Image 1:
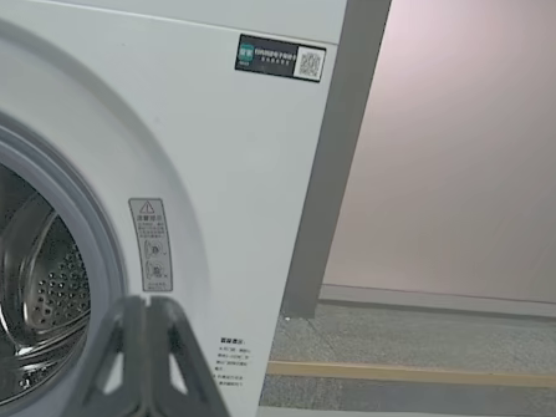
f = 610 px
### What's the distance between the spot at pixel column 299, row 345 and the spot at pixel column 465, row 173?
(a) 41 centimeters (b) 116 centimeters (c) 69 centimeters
(c)

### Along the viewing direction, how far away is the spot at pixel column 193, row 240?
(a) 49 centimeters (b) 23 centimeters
(a)

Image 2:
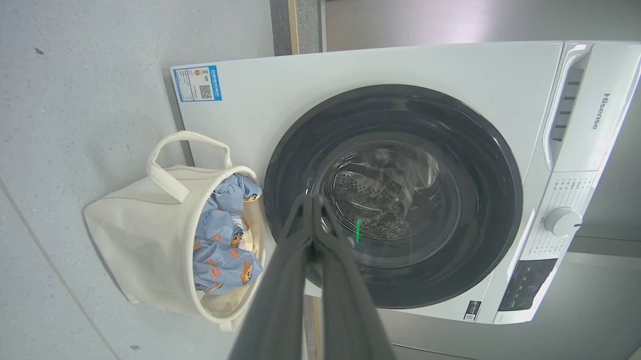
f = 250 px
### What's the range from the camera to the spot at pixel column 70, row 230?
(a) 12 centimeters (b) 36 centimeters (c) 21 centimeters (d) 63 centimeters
(b)

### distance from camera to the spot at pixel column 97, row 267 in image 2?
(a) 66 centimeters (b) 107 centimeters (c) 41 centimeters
(c)

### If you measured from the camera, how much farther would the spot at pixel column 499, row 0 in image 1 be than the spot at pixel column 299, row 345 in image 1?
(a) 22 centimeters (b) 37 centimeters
(a)

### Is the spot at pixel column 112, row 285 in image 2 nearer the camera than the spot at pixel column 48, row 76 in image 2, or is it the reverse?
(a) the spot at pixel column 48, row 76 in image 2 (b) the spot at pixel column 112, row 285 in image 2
(a)

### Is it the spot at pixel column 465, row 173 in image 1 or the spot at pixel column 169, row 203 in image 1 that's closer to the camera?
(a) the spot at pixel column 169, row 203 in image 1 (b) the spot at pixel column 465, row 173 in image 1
(a)

